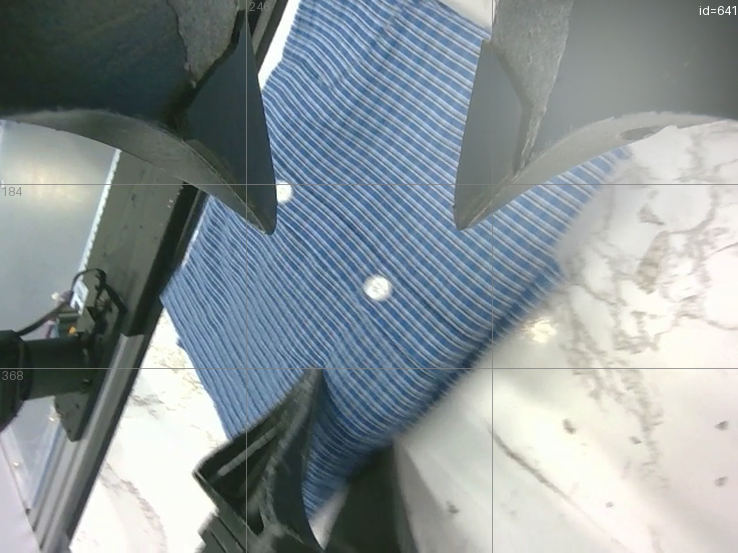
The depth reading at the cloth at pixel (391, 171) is 25.0 centimetres.
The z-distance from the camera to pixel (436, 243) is 22.9 centimetres.
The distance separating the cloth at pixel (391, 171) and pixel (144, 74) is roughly 19.8 centimetres.
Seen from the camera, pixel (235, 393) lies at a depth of 32.0 centimetres.
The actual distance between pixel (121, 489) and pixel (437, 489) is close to 38.8 centimetres.
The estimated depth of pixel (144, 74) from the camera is 6.0 centimetres.
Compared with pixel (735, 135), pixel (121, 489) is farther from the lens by 29.7 centimetres.
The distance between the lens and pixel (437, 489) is 25.9 centimetres.
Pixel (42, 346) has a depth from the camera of 46.2 centimetres.
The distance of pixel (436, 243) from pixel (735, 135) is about 13.0 centimetres.
